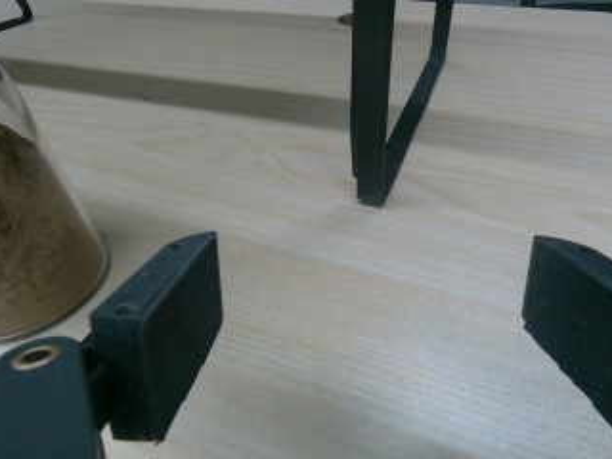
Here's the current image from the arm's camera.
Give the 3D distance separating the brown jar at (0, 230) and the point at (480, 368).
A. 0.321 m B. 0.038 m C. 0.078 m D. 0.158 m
C. 0.078 m
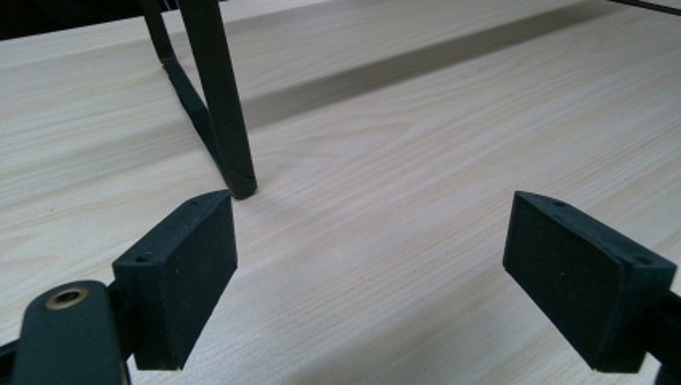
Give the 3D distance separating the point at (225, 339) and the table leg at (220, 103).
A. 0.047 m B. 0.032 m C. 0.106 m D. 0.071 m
D. 0.071 m
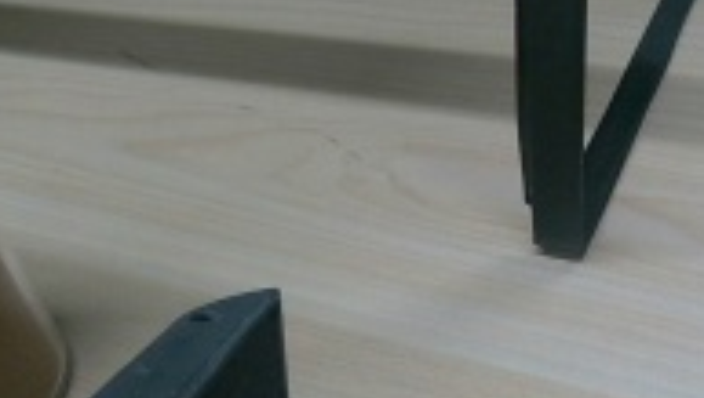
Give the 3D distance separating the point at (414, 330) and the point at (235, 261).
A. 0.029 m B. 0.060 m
A. 0.029 m
